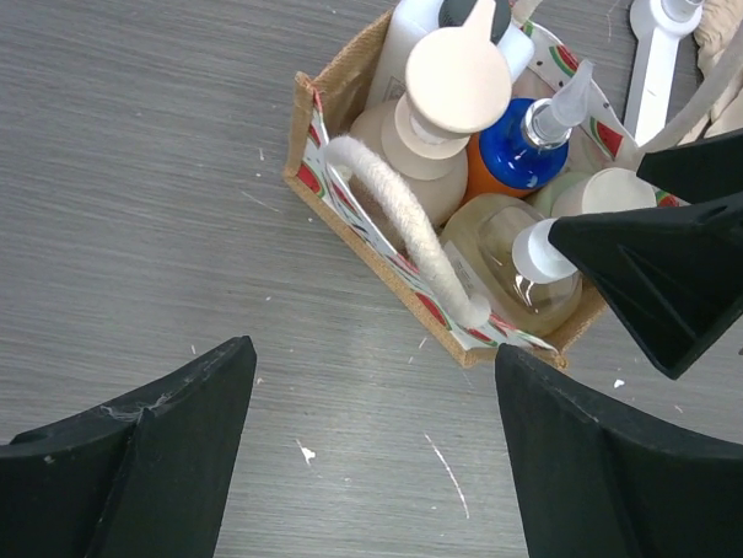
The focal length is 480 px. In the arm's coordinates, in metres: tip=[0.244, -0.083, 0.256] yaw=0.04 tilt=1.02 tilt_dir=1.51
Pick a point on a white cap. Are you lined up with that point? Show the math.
White cap: pixel (540, 263)
Going straight down, the gripper lands at: (326, 356)
Error right in the image: about 0.090 m
Error up in the image: about 0.044 m
Image right, in the arm's axes = (cos(yaw), sin(yaw)) = (cos(0.04), sin(0.04)) = (0.999, 0.040)
Image up, in the arm's axes = (-sin(yaw), cos(yaw)) = (-0.040, 0.999)
Move = error right * image right + error up * image up = 0.090 * (0.999, 0.040) + 0.044 * (-0.040, 0.999) = (0.088, 0.048) m
New position = tip + move = (0.244, -0.083) + (0.088, 0.048) = (0.332, -0.035) m
Length of the move = sqrt(0.088^2 + 0.048^2) = 0.100 m
Lined up (within 0.02 m)? 0.100 >= 0.02, so no
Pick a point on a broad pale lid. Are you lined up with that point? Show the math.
Broad pale lid: pixel (458, 79)
Going straight down, the gripper lands at: (326, 356)
Error right in the image: about 0.041 m
Error up in the image: about 0.117 m
Image right, in the arm's axes = (cos(yaw), sin(yaw)) = (cos(0.04), sin(0.04)) = (0.999, 0.040)
Image up, in the arm's axes = (-sin(yaw), cos(yaw)) = (-0.040, 0.999)
Move = error right * image right + error up * image up = 0.041 * (0.999, 0.040) + 0.117 * (-0.040, 0.999) = (0.036, 0.119) m
New position = tip + move = (0.244, -0.083) + (0.036, 0.119) = (0.280, 0.036) m
Length of the move = sqrt(0.036^2 + 0.119^2) = 0.124 m
Lined up (within 0.02 m)? 0.124 >= 0.02, so no
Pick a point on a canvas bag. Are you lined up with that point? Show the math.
Canvas bag: pixel (599, 146)
Going straight down, the gripper lands at: (326, 356)
Error right in the image: about 0.162 m
Error up in the image: about 0.134 m
Image right, in the arm's axes = (cos(yaw), sin(yaw)) = (cos(0.04), sin(0.04)) = (0.999, 0.040)
Image up, in the arm's axes = (-sin(yaw), cos(yaw)) = (-0.040, 0.999)
Move = error right * image right + error up * image up = 0.162 * (0.999, 0.040) + 0.134 * (-0.040, 0.999) = (0.156, 0.140) m
New position = tip + move = (0.244, -0.083) + (0.156, 0.140) = (0.400, 0.057) m
Length of the move = sqrt(0.156^2 + 0.140^2) = 0.210 m
Lined up (within 0.02 m)? 0.210 >= 0.02, so no
